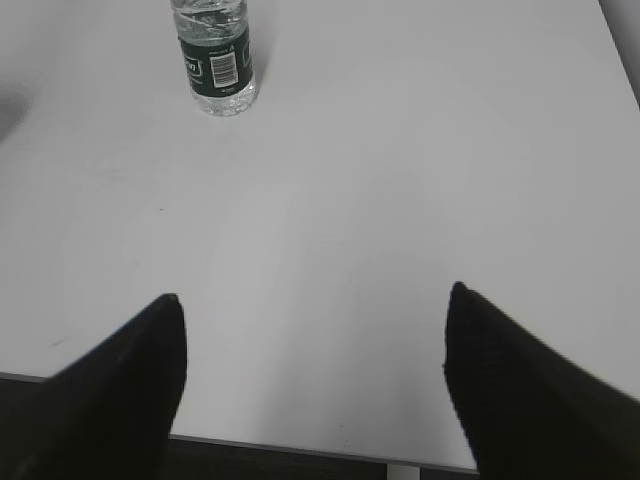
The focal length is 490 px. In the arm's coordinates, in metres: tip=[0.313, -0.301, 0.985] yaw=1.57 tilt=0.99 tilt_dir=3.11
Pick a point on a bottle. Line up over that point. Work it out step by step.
Bottle: at (215, 55)
Spot straight below the gripper: (296, 450)
Gap right in the image: about -0.070 m
Gap up in the image: about 0.285 m
Image right, in the arm's axes = (cos(yaw), sin(yaw)) = (cos(1.57), sin(1.57)) = (0.001, 1.000)
Image up, in the arm's axes = (-sin(yaw), cos(yaw)) = (-1.000, 0.001)
Move = gap right * image right + gap up * image up = -0.070 * (0.001, 1.000) + 0.285 * (-1.000, 0.001) = (-0.285, -0.070) m
Goal = tip + move = (0.313, -0.301) + (-0.285, -0.070) = (0.028, -0.371) m
Length of the move = sqrt((-0.285)^2 + (-0.070)^2) = 0.293 m
Lined up to begin with (within 0.02 m)? 0.293 >= 0.02, so no
